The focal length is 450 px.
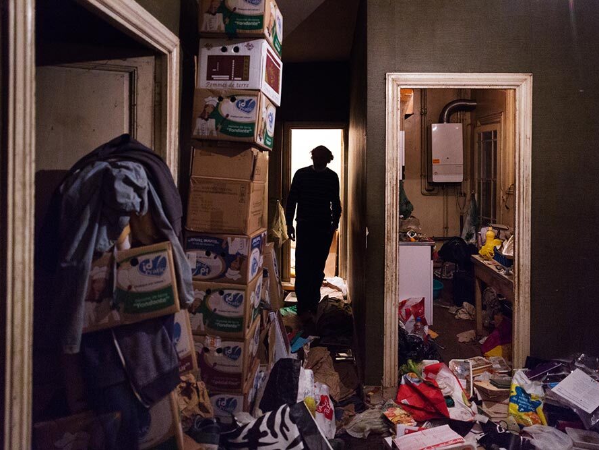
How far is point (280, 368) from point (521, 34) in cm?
254

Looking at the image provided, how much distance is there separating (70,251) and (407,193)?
5459 mm

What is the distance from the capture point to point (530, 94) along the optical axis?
9.33 ft

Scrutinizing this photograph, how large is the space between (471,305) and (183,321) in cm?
376

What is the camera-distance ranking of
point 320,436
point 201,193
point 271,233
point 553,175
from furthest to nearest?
point 271,233 > point 553,175 > point 201,193 > point 320,436

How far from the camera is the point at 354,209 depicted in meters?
4.38

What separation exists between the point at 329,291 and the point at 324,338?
156 centimetres

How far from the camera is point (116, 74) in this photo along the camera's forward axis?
2.20 m

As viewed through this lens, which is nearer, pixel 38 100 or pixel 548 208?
pixel 38 100

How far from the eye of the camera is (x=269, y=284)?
296cm

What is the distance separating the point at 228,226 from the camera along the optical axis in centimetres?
230

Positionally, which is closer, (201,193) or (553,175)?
(201,193)

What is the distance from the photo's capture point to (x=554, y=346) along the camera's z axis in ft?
9.59

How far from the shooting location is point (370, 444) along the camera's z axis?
8.20 feet

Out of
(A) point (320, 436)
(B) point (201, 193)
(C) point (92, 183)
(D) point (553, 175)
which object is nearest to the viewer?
(C) point (92, 183)

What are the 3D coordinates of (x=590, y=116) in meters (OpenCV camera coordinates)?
(1.86, -0.69, 2.85)

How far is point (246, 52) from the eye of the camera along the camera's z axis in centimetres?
226

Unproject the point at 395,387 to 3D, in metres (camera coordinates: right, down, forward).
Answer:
(0.63, 1.06, 2.93)

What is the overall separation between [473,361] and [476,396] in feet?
1.09

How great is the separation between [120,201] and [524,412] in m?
2.55

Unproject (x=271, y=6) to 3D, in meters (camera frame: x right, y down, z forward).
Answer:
(-0.15, -1.15, 2.38)

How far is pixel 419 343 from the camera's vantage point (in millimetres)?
3267

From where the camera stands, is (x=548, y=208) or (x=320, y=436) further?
(x=548, y=208)
